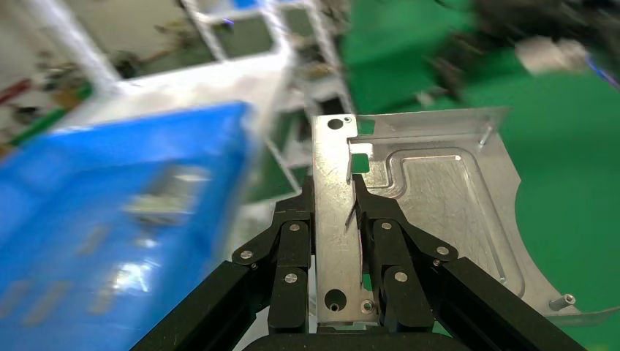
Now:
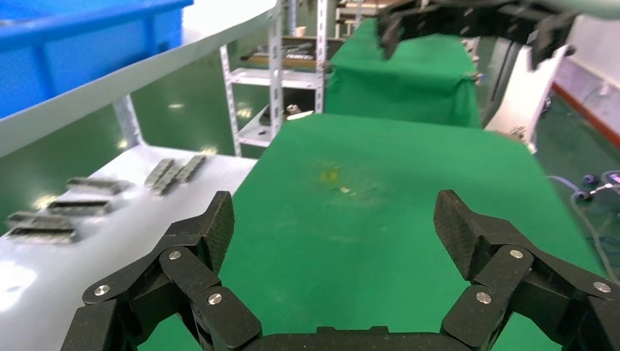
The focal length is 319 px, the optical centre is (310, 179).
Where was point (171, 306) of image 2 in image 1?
on the gripper
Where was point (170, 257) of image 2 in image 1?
on the gripper
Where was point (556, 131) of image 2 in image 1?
out of view
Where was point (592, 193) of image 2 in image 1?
out of view
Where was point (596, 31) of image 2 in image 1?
out of view
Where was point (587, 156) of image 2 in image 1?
out of view
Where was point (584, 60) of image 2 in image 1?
out of view
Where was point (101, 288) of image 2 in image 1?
on the gripper
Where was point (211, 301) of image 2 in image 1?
on the gripper
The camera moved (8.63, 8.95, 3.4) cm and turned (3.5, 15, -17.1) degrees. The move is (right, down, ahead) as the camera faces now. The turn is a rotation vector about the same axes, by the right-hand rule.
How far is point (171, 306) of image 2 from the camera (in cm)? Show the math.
Match in image 1: it moves with the camera, so can't triangulate
Depth: about 10.5 cm
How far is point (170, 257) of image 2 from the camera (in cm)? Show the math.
Match in image 1: it moves with the camera, so can't triangulate
Depth: about 10.6 cm
